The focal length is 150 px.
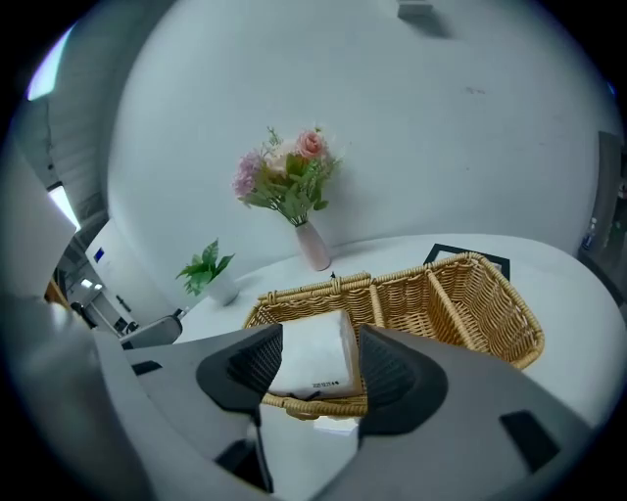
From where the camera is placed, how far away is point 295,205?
30.6 cm

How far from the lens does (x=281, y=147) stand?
10.15 inches

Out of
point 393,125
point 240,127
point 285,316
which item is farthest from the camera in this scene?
point 240,127

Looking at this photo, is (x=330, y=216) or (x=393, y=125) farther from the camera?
(x=330, y=216)

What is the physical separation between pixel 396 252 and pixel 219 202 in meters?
0.597

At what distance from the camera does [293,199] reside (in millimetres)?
289

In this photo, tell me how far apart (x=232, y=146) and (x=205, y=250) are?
1.076 ft

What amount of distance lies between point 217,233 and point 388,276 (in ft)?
2.132

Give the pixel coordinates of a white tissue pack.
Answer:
(316, 357)

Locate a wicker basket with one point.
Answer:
(471, 305)

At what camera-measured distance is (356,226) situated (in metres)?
0.419

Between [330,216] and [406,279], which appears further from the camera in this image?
[330,216]

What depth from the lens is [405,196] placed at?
0.339 m

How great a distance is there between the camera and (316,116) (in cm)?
28.3

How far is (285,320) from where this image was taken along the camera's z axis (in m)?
0.227

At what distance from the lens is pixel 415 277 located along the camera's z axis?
157 millimetres

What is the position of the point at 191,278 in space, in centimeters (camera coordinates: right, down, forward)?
(-34.4, 7.3, 33.4)

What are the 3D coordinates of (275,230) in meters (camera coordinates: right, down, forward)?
(-0.139, -0.073, 0.490)

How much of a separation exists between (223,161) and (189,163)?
0.189 m
